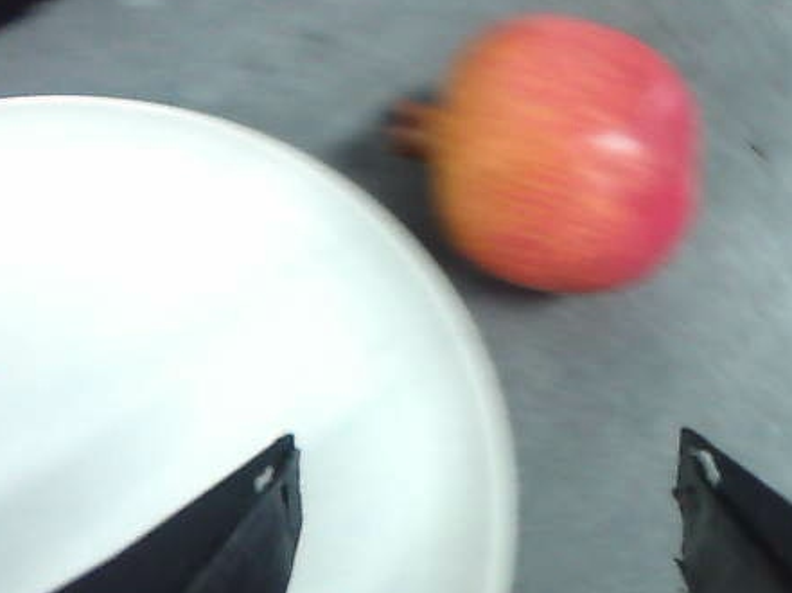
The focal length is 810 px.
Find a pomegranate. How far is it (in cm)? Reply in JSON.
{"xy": [557, 139], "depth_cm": 20.5}
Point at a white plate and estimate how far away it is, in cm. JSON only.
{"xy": [140, 292], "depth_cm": 23.0}
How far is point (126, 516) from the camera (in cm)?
20.6
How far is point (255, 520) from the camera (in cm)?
10.0
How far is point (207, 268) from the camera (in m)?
0.238
